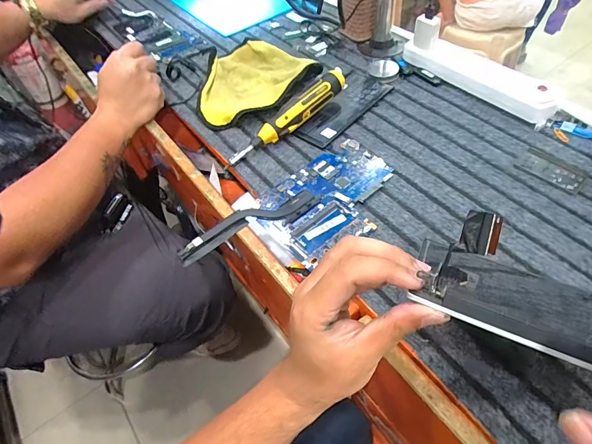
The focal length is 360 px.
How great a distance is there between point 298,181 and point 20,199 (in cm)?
35.7

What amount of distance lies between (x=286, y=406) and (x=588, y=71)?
2514mm

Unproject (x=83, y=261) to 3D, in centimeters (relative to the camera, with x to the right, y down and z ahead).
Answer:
(-35.9, 6.7, 63.4)

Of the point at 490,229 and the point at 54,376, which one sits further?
the point at 54,376

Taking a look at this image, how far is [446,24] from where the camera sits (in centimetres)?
140.2

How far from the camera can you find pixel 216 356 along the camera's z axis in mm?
1120

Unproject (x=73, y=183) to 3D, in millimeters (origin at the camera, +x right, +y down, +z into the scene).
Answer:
(-316, -55, 532)

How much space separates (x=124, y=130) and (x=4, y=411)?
3.256 ft

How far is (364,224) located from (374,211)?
0.083ft

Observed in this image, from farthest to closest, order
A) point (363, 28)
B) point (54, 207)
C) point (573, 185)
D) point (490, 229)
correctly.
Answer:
1. point (363, 28)
2. point (54, 207)
3. point (573, 185)
4. point (490, 229)

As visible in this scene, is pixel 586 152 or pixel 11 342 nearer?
pixel 586 152

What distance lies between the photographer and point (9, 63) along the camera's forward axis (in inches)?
61.69

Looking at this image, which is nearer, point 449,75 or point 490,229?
point 490,229

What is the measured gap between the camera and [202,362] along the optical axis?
111.5cm

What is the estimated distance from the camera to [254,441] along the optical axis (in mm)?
267

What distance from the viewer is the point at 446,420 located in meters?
0.31

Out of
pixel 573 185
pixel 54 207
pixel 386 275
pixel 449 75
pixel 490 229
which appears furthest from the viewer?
pixel 449 75

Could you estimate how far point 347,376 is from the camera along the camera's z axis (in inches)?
9.22

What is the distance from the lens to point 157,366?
1115 millimetres

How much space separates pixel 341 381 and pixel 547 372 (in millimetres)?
218

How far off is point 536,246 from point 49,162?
64.9cm

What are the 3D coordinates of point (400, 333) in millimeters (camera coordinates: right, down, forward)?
(65, 69, 219)

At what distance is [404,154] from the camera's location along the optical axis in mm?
501
